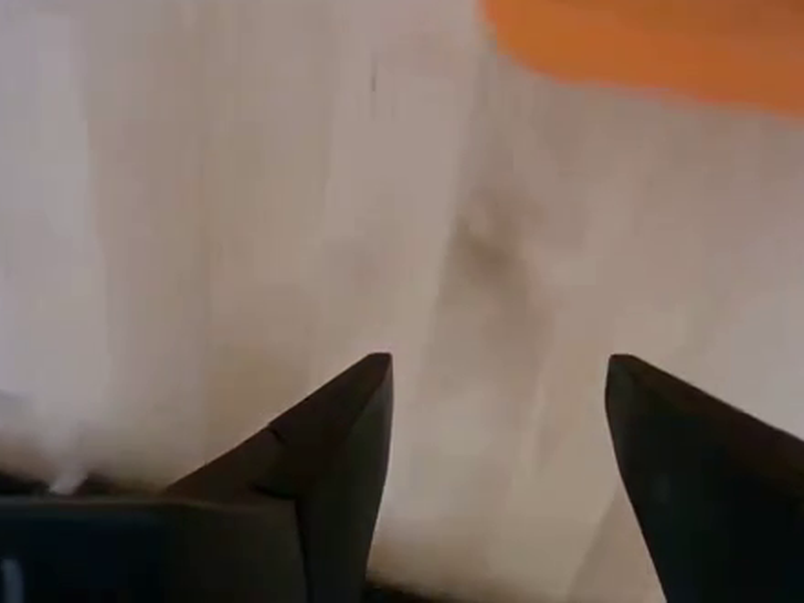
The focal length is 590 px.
Prompt: If the jaws kept going straight ahead, would they pass within 4.9 cm of the orange bin at (708, 21)?
Response: no

Prompt: Distance the end effector must still advance to come level with the orange bin at (708, 21) (cm)? Digits only.
Response: 9.2

